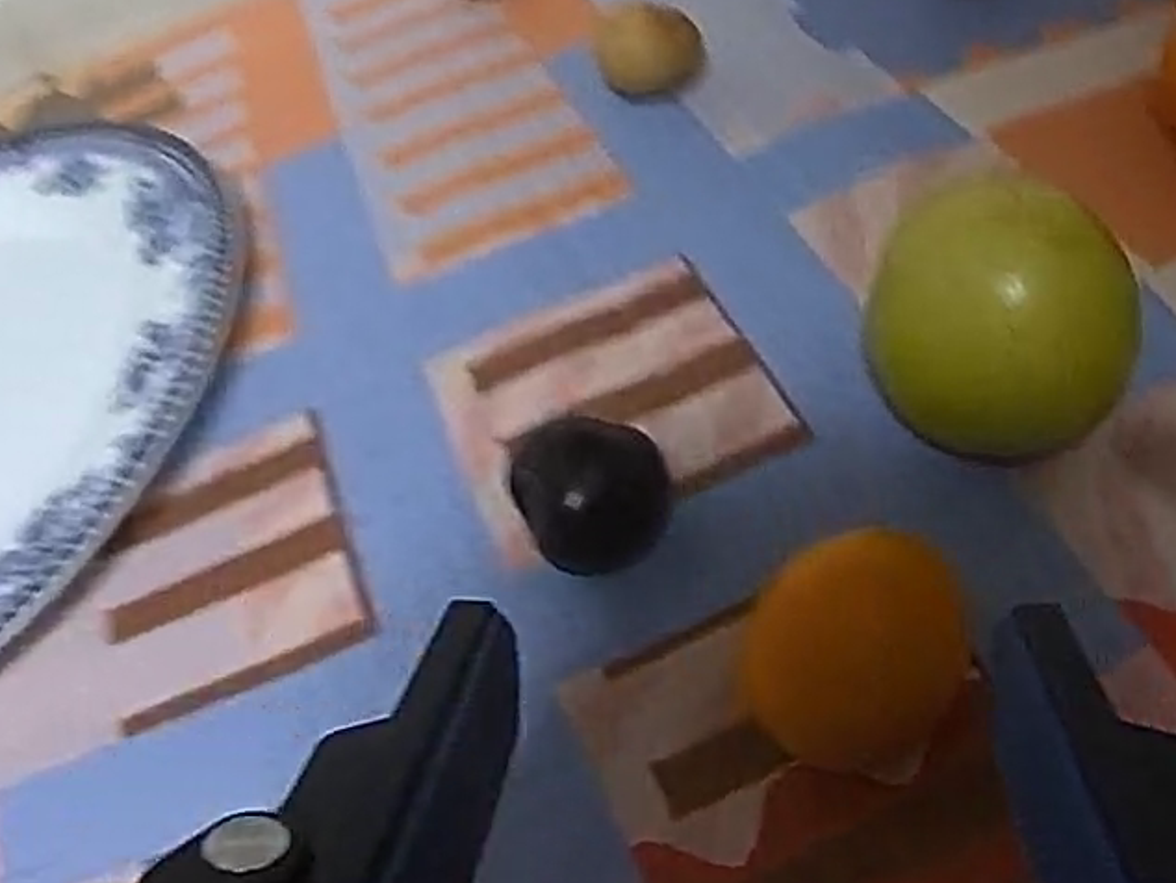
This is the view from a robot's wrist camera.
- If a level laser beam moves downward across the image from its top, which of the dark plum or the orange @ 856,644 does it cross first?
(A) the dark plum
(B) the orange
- A
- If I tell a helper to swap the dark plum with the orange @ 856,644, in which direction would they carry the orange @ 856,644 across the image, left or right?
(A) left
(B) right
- A
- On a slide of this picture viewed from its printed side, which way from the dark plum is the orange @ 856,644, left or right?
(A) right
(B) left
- A
